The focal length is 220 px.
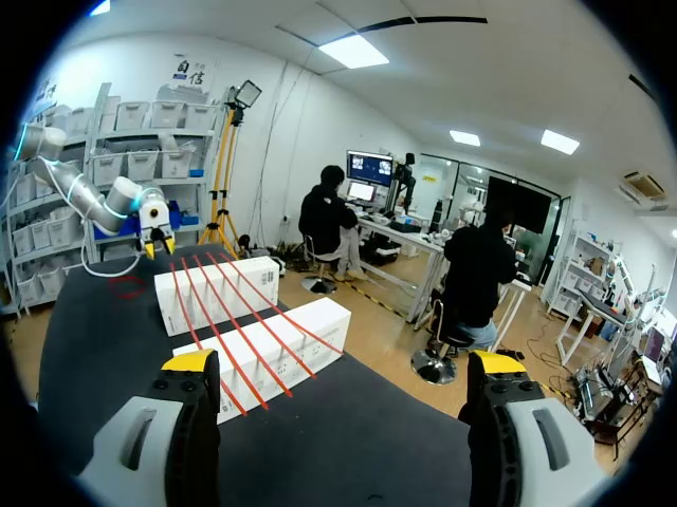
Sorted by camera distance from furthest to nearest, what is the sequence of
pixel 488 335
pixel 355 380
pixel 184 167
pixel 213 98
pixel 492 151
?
pixel 492 151 → pixel 213 98 → pixel 184 167 → pixel 488 335 → pixel 355 380

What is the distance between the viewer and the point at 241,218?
2515mm

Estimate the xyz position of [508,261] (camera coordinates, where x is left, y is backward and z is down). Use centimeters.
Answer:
(-94.5, -103.4, 1.8)

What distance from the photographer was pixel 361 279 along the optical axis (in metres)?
2.650

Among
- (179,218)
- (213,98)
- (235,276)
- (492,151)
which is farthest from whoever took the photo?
(492,151)

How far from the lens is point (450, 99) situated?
230.9 cm

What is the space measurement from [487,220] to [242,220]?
255.3 centimetres

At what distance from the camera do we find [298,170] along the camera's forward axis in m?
2.914

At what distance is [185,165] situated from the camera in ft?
4.414

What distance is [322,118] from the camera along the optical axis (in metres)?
2.833

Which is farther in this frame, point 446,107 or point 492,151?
point 492,151

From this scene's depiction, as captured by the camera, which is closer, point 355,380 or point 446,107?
point 355,380

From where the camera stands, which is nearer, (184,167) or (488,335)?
(488,335)

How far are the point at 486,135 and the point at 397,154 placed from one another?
215.6cm

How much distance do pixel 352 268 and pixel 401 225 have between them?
0.778 m

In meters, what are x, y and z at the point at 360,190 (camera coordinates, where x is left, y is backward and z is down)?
(-0.190, -2.587, -0.811)

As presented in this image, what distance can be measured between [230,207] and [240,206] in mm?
145

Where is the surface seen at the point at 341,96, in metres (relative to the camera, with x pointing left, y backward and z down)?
(0.050, -2.888, -2.589)

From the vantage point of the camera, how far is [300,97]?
2.420m

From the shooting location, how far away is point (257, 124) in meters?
2.166

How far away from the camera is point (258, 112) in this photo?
82.74 inches

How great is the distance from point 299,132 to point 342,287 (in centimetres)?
214.4

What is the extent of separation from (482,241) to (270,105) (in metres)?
2.697
